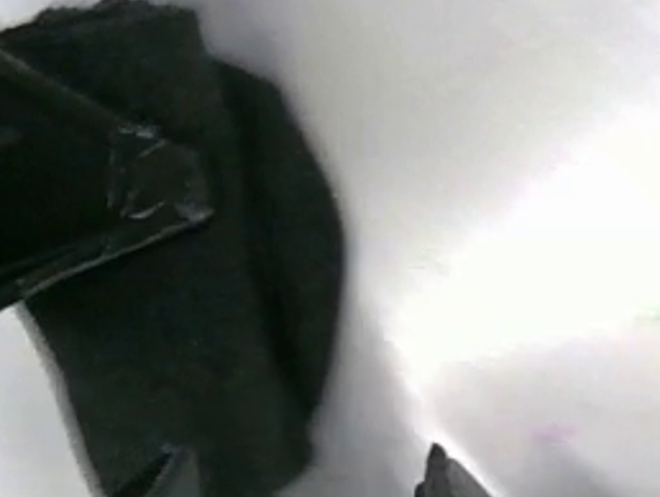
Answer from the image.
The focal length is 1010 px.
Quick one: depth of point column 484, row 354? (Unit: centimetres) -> 16.9 cm.
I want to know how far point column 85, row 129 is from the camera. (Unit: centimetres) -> 15.5 cm.
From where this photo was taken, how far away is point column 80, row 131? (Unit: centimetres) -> 15.5 cm.
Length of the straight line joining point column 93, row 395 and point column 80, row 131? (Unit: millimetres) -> 52 mm.
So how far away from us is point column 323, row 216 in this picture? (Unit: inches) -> 7.2 in.
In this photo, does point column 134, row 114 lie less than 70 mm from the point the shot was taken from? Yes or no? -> No.
